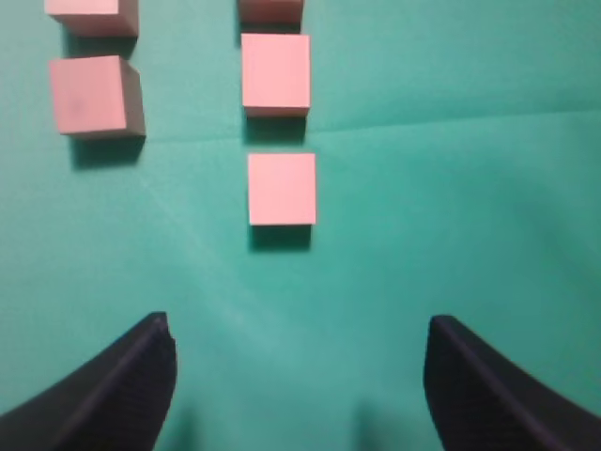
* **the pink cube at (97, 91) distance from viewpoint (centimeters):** 19.7
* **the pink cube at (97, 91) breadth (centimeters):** 3.8
